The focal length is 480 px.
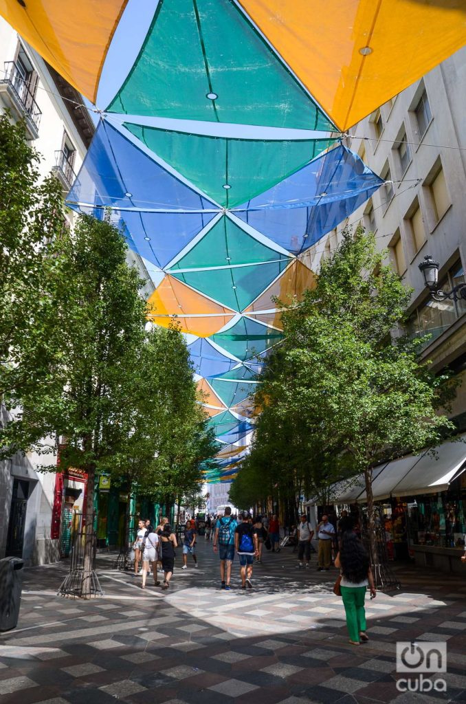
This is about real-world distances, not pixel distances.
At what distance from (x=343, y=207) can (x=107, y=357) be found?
9.65 meters

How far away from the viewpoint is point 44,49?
9.95 m

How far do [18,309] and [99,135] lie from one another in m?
7.27

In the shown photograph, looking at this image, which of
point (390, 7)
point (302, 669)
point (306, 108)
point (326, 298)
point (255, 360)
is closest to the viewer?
point (302, 669)

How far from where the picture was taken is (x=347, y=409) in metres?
11.4

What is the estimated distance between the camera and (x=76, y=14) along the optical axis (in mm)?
9000

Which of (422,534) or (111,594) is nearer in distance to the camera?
(111,594)

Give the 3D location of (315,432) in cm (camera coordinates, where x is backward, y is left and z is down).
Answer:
(-1479, -254, 247)

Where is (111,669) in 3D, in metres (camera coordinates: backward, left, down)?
(-5.50, 1.38, 3.62)

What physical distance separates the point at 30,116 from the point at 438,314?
580 inches

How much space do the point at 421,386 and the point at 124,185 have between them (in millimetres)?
10524

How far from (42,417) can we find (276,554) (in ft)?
62.3

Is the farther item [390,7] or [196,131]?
[196,131]

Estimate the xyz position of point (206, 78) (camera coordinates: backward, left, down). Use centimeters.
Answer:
(-1032, 57, -585)

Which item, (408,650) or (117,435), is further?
(117,435)

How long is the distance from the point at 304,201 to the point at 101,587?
503 inches

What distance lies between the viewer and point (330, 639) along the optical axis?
22.7 ft

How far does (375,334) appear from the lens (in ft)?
45.9

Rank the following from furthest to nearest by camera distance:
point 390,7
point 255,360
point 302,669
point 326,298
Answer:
point 255,360 > point 326,298 > point 390,7 > point 302,669

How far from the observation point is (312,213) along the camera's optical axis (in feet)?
55.0

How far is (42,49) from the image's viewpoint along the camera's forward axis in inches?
392

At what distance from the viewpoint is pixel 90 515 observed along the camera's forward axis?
1162 centimetres

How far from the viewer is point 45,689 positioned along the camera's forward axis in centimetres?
486
